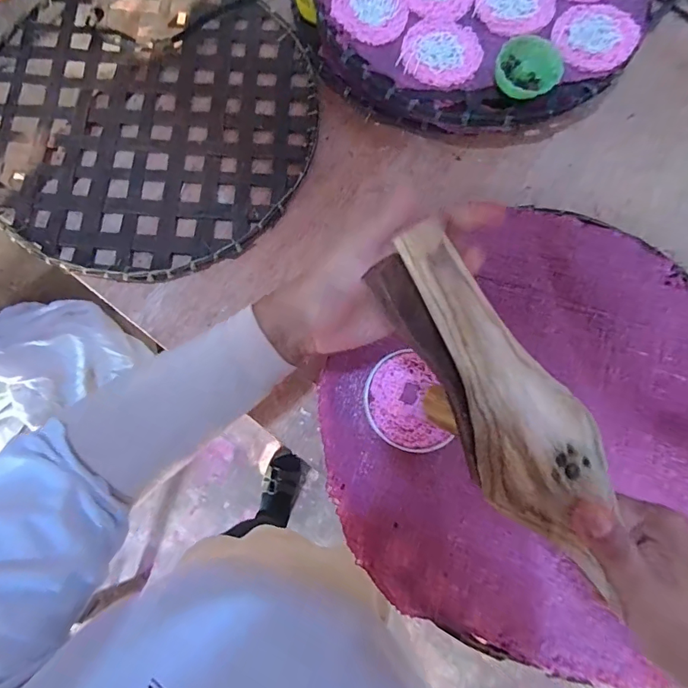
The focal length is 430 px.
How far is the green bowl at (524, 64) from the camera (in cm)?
42.9
